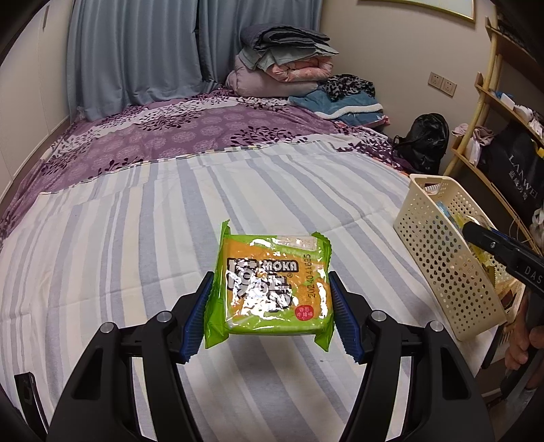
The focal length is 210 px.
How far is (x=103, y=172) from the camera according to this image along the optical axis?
1.645 feet

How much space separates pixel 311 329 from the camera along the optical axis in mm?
90

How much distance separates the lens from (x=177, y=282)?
0.763ft

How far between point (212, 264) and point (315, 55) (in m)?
1.354

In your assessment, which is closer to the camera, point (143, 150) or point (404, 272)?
point (404, 272)

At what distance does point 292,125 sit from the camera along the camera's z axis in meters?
0.877

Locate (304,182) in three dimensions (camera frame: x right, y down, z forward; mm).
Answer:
(70, -82, 417)

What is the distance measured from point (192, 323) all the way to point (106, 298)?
227mm

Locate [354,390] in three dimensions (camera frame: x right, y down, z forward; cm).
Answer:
(8.8, 17.3, 15.2)

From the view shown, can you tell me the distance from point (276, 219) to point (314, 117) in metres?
0.908

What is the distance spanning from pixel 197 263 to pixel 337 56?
1.703 m

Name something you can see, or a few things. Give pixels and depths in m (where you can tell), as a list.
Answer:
- basket (438, 251): 0.231 m
- purple floral cover (190, 133): 0.725 m
- wooden shelf (503, 112)
- black bag (424, 139): 0.702 m
- striped sheet (135, 245): 0.265 m

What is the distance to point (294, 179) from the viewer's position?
423mm

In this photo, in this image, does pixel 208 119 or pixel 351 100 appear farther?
pixel 351 100

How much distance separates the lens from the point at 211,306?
0.306ft

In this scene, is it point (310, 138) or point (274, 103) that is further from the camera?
point (274, 103)

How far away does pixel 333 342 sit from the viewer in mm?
195

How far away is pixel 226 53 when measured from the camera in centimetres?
109.1
